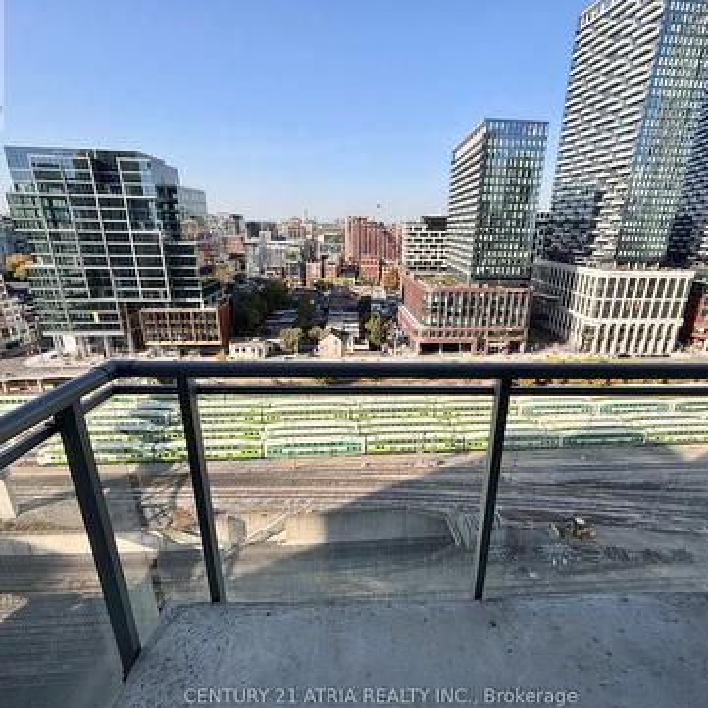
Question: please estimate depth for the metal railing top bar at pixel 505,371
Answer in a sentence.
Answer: The z-distance from the camera to the metal railing top bar at pixel 505,371 is 5.6 ft.

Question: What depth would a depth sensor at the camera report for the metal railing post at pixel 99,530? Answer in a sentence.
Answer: The distance between the lens and the metal railing post at pixel 99,530 is 5.4 ft.

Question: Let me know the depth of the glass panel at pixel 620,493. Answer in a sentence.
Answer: The range from the camera to the glass panel at pixel 620,493 is 6.3 ft.

